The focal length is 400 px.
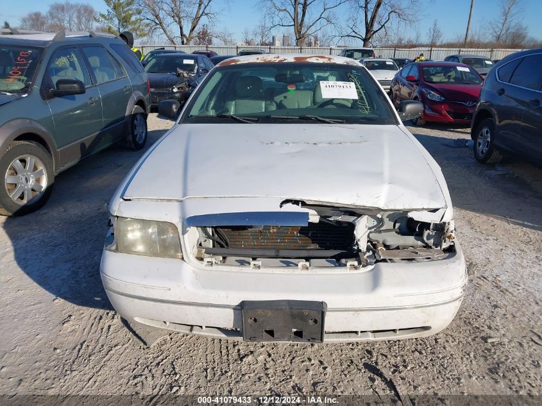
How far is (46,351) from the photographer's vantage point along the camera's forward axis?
7.79ft

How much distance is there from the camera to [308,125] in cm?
312

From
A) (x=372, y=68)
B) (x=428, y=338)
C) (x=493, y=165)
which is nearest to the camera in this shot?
(x=428, y=338)

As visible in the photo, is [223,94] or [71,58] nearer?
[223,94]

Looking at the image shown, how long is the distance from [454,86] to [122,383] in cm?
935

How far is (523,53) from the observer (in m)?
5.72

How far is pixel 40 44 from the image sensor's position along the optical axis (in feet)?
15.4

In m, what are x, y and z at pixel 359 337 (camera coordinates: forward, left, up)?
(2.04, -0.45, -0.68)

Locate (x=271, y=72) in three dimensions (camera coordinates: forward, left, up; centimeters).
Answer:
(369, 0, 119)

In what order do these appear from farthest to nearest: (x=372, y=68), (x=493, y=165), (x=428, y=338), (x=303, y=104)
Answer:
(x=372, y=68), (x=493, y=165), (x=303, y=104), (x=428, y=338)

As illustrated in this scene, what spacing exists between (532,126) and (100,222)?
513cm

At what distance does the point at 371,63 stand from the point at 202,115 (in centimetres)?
1430

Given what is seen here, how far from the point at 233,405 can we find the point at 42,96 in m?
3.89

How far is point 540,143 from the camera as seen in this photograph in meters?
4.82

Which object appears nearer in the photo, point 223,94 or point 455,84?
point 223,94

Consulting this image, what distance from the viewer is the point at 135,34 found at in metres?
40.5

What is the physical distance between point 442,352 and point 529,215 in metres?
2.81

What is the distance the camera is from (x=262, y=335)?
1.99 m

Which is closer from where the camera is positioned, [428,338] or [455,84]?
[428,338]

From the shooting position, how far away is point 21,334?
2512mm

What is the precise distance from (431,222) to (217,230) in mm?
1136

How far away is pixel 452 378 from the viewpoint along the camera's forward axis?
85.5 inches

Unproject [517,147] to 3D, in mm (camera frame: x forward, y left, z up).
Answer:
(5309, -3240, 724)
